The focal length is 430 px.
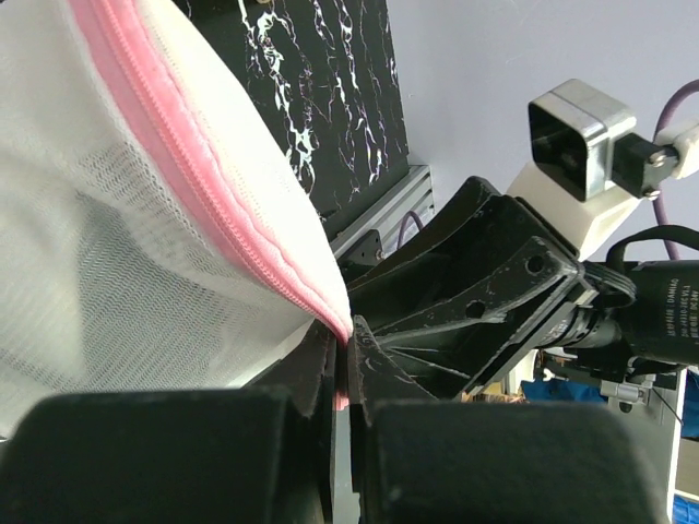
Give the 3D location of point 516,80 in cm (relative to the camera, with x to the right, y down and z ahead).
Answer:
(22.9, -25.8, 58.7)

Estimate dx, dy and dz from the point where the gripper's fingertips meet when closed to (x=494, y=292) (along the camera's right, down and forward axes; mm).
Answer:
(64, -8, 35)

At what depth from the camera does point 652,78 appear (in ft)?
1.686

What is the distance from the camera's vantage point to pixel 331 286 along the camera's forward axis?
0.114 m

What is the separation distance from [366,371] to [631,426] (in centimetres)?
103.6

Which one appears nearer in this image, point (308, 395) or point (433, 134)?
point (308, 395)

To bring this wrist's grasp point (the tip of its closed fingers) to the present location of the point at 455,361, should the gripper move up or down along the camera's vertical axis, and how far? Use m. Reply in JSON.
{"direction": "down", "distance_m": 0.029}

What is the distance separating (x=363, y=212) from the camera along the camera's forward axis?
57.5cm

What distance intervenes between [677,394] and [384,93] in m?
0.782

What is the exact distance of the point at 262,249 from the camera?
10.4 centimetres

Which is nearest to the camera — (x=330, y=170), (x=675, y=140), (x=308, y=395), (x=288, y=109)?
(x=308, y=395)

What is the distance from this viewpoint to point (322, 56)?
461 mm

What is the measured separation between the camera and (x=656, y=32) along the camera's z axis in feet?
1.604

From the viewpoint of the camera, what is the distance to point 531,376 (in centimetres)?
135.8

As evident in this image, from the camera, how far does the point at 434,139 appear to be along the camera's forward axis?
69.1cm

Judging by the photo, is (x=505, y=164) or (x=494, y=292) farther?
(x=505, y=164)

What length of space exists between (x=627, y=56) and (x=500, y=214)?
0.462 m

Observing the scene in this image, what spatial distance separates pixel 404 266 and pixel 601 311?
0.117 meters

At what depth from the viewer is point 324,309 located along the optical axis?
0.111m

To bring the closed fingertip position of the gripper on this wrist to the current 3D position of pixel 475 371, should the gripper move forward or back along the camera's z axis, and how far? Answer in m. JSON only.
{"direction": "forward", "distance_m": 0.061}

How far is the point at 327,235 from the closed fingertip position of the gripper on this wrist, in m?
0.369

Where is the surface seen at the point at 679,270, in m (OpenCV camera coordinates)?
(0.169, 0.002, 0.216)

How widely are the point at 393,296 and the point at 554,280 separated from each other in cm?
7.9

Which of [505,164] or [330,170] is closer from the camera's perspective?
[330,170]

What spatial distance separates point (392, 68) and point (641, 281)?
1.554 feet

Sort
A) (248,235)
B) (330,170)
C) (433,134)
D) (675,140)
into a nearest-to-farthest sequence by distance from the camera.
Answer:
1. (248,235)
2. (675,140)
3. (330,170)
4. (433,134)

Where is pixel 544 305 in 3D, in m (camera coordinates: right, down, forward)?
(0.085, 0.017, 0.187)
